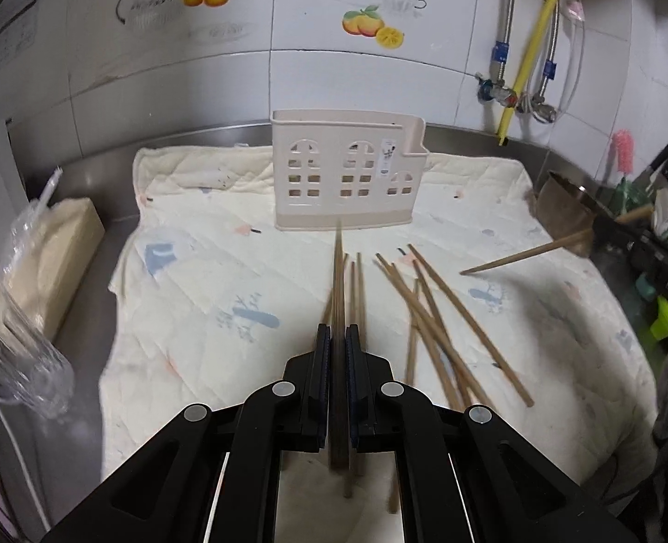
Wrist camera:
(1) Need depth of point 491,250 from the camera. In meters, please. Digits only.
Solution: 0.365
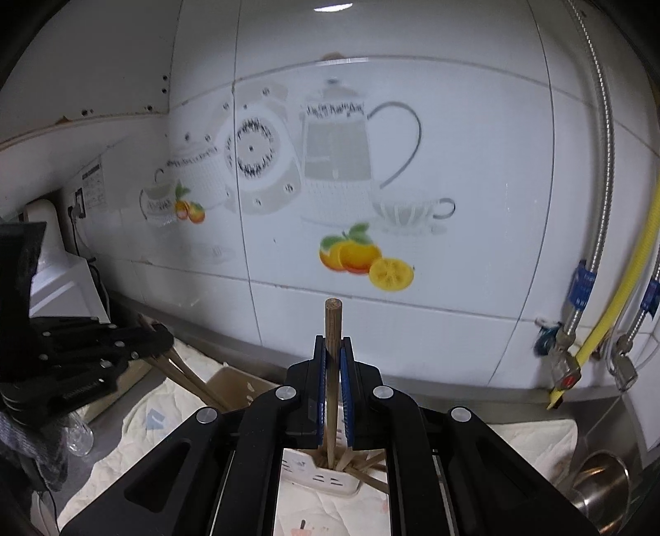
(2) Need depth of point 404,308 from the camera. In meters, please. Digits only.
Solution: 0.266
